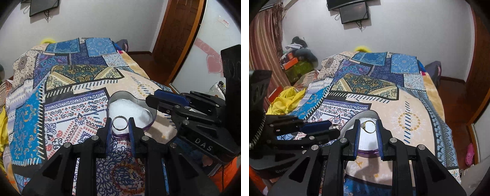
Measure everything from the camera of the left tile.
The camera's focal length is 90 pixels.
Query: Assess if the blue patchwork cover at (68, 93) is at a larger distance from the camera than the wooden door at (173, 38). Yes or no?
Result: No
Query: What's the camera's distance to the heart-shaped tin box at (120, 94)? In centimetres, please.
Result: About 20.3 cm
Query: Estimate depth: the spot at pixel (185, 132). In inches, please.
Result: About 2.4 in
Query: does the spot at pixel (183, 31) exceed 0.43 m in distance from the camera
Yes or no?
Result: Yes
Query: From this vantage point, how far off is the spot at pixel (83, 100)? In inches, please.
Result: About 8.2 in
